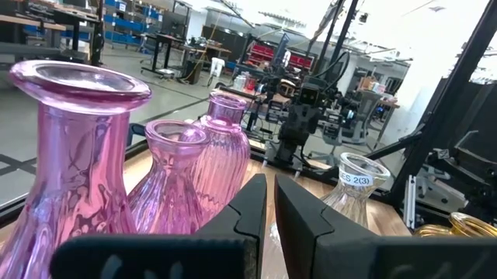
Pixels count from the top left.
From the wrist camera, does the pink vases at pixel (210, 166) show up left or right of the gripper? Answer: Pretty sure it's left.
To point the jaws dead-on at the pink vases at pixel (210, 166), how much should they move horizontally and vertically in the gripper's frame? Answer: It's 4.0 cm to the left and 2.7 cm down in the gripper's frame.
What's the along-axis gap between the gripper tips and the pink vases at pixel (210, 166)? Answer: Roughly 7.6 cm ahead of the tips.
